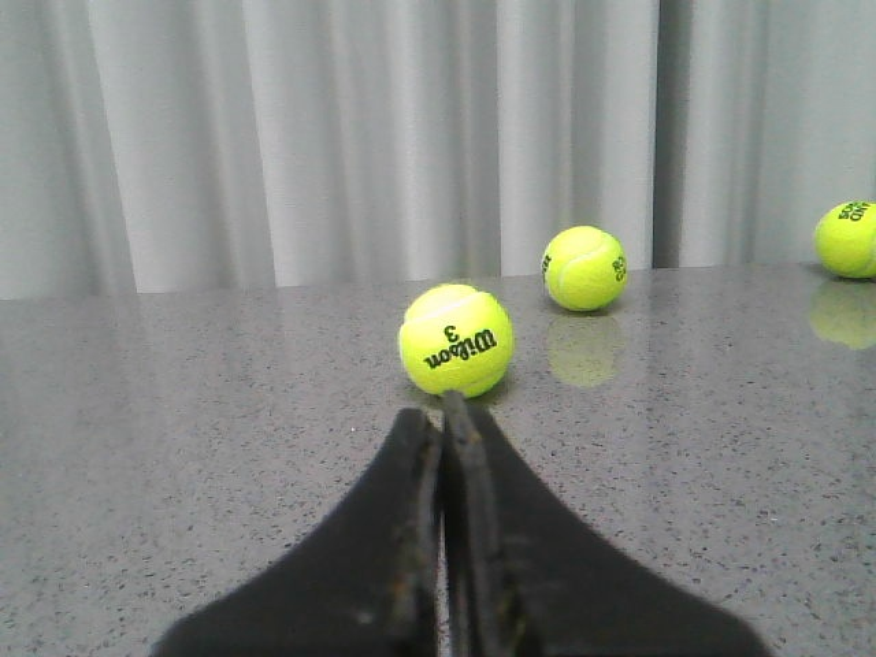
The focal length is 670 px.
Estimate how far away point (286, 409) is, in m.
0.406
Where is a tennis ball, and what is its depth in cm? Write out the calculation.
Position in the image: (457, 331)
Endpoints: (398, 335), (513, 344)
Apparent size = sqrt((513 - 398)^2 + (344 - 335)^2) = 115 px
Actual size ≈ 6.7 cm
Distance = focal length * actual size / apparent size = 670 * 6.7 / 115 = 39.0 cm
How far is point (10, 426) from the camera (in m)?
0.411
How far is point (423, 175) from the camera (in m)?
0.637
